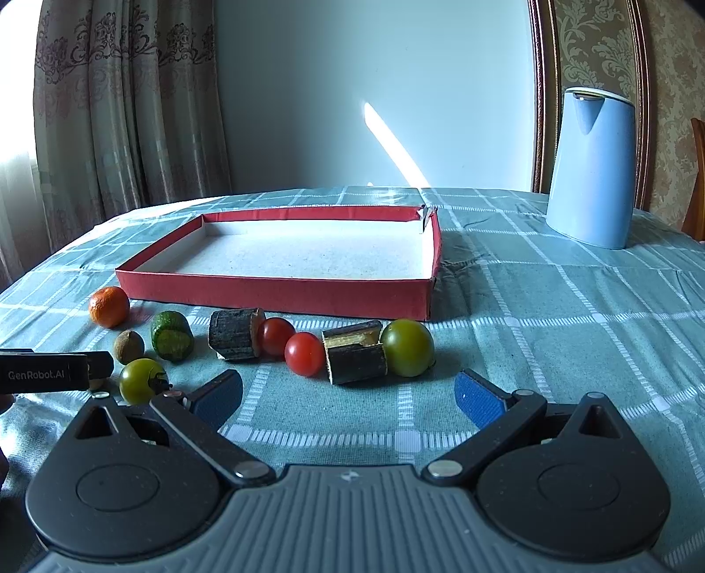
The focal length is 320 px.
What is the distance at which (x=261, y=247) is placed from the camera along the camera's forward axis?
1.264 ft

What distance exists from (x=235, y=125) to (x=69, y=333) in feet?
4.077

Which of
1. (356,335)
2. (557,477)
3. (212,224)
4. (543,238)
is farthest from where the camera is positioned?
(212,224)

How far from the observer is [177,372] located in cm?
20.6

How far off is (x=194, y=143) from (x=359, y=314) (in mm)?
1239

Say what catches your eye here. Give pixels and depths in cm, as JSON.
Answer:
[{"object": "green cucumber chunk", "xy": [172, 335], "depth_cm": 21.1}, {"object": "red tray", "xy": [282, 293], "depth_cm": 25.0}, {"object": "green tomato", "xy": [408, 347], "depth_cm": 18.3}, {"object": "blue jug", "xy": [590, 167], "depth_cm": 34.1}]

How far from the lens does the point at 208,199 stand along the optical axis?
682 millimetres

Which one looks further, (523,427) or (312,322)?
(312,322)

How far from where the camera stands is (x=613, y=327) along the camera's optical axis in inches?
8.40

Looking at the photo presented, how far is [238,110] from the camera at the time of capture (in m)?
1.177

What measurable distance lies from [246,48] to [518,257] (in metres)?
1.332

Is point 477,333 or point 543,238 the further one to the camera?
point 543,238

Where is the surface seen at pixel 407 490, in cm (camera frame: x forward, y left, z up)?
(5.1, -1.1, -3.5)

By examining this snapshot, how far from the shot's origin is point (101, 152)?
2.409 feet

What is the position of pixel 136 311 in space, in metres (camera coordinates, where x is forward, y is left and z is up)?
(0.279, 0.210, -0.017)

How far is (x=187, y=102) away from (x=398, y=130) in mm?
828

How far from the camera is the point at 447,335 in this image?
0.751 ft

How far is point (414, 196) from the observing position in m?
0.587
